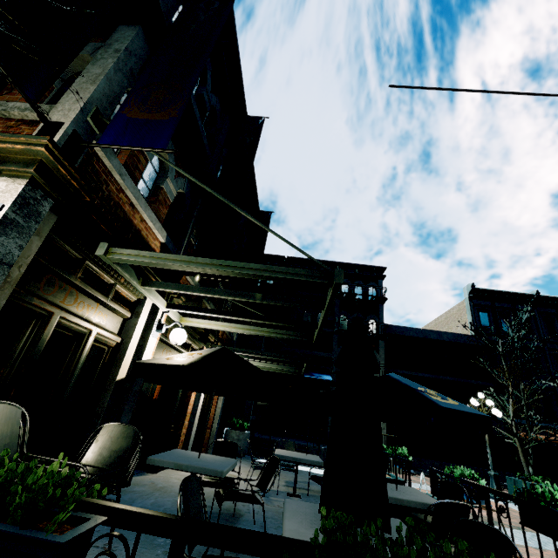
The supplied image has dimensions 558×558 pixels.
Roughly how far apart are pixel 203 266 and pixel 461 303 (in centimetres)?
2863

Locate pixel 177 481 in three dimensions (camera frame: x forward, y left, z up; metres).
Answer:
(6.11, 2.22, -4.44)

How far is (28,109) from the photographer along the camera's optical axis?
10.2 feet

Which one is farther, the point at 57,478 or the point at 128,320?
the point at 128,320

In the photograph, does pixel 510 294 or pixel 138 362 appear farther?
pixel 510 294

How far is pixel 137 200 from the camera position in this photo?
425 centimetres

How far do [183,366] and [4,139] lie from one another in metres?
2.94

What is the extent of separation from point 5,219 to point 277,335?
442cm

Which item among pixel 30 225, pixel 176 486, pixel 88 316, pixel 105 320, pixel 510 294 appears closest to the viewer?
pixel 30 225

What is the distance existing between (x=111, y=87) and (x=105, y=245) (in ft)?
6.24

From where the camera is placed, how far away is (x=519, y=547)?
5.52m

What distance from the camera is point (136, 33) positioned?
3.70 meters

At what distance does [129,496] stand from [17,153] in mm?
5361

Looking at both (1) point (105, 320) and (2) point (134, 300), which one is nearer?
(1) point (105, 320)

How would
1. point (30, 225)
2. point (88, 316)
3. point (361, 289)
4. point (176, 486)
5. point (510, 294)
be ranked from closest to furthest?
point (30, 225), point (88, 316), point (176, 486), point (361, 289), point (510, 294)

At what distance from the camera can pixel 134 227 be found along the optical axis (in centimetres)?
440

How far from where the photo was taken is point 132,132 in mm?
3023

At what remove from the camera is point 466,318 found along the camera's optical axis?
24656mm

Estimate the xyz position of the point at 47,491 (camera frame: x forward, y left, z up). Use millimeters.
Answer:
(1278, 1061, -973)

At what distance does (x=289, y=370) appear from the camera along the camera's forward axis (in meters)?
9.65

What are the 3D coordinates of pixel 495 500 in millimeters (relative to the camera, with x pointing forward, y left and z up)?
(4484, -3482, -3566)

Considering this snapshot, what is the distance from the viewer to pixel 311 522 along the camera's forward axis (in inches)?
87.5

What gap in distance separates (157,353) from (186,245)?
7.93 feet
